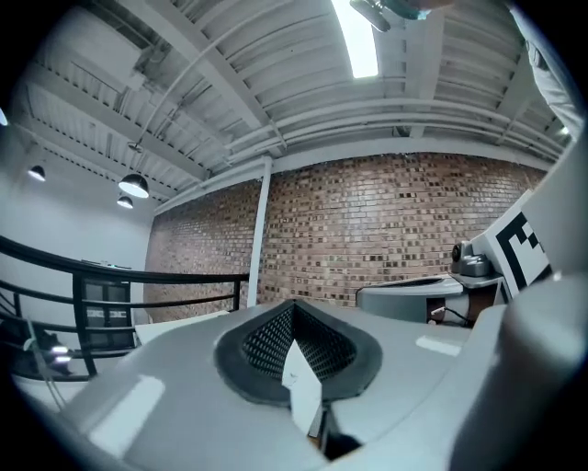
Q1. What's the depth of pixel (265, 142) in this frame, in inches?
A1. about 60.9 inches

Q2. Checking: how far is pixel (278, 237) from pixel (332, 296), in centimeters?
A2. about 85.6 centimeters

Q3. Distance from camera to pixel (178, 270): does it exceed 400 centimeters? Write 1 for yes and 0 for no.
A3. 0

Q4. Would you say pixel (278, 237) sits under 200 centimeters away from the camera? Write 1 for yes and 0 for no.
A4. 1

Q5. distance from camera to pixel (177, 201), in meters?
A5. about 2.957 meters

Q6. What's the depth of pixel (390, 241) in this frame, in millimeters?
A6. about 1141 millimeters

